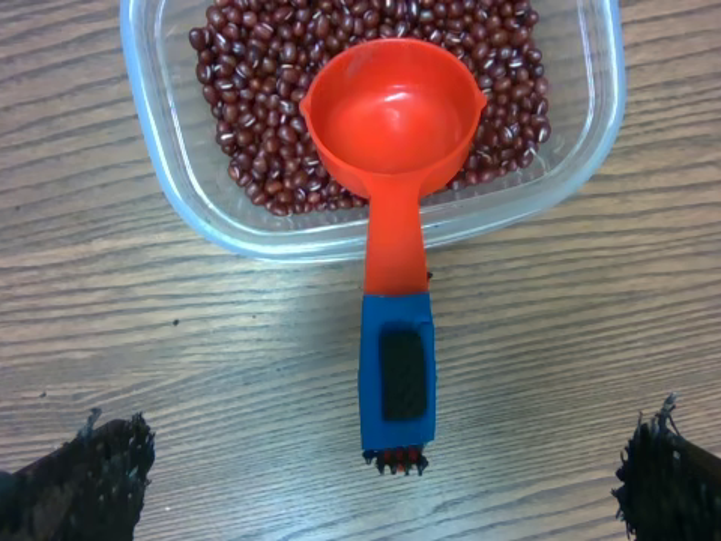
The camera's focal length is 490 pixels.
What two moves in the plane normal to the approach direction would put the TCP in line with the bowl at (579,39)? In mm, please. Tell me briefly.
You'd go 65 mm to the right and 73 mm up.
How far ahead, along the approach direction, is the red plastic scoop at (391,105) from the gripper fingers? In mm, please. Tell me briefly.
Estimated 141 mm.
What's the planar correction from the current tool axis to the red plastic scoop at (391,105)? In mm, please. Use a full sentence.
1 mm to the left and 48 mm up should do it.
How far ahead of your fingertips is the bowl at (579,39), counting only the way the gripper faces? In mm, please. Tell me briefly.
117 mm or so.
